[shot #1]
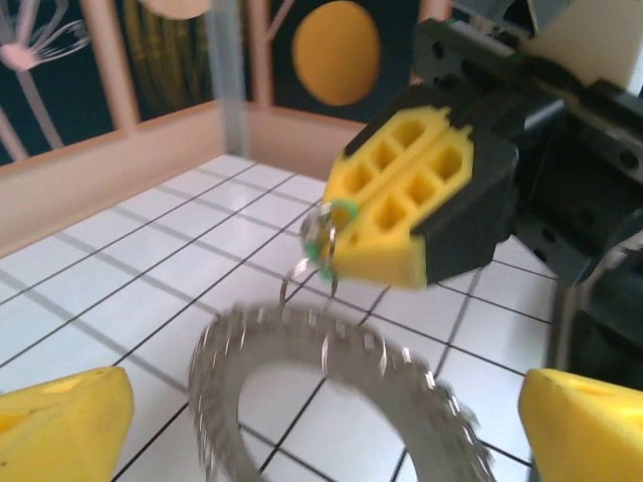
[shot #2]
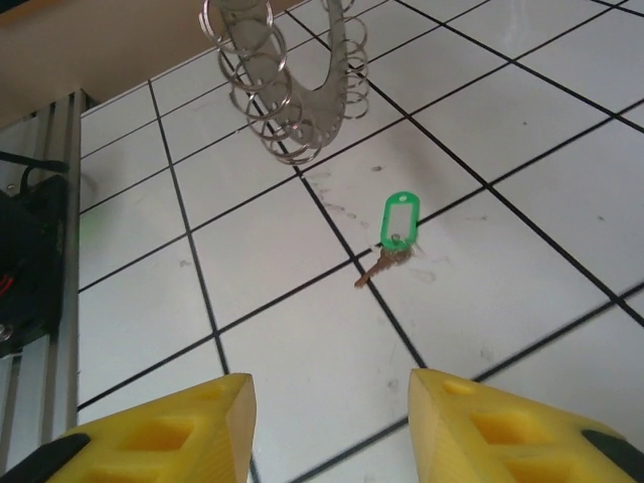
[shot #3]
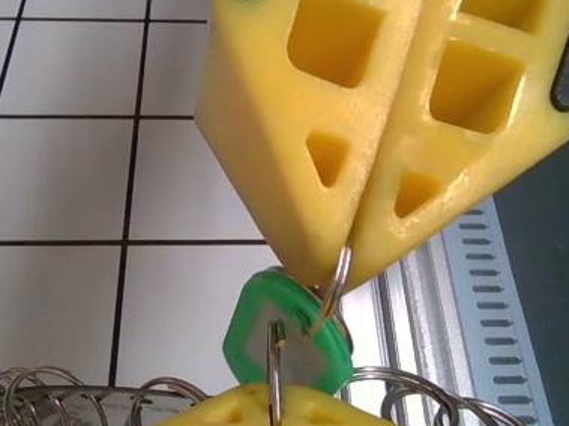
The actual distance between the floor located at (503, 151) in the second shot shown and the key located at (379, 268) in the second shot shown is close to 12 cm.
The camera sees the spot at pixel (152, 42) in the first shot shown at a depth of 71 cm.
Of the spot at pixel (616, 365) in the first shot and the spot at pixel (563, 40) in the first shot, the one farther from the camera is the spot at pixel (616, 365) in the first shot.
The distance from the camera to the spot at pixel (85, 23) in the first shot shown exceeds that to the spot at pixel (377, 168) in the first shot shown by 47 cm.
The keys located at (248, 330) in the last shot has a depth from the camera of 11 cm.
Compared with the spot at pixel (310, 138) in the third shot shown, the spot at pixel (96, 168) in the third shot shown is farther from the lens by 31 cm.
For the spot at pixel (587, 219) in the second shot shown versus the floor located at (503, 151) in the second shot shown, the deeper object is the floor located at (503, 151) in the second shot shown.
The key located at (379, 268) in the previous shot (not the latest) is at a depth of 25 cm.
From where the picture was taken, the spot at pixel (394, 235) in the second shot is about 25 cm away.
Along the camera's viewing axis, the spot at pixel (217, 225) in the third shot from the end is 66 cm out.
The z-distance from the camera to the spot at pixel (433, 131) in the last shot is 8 cm.
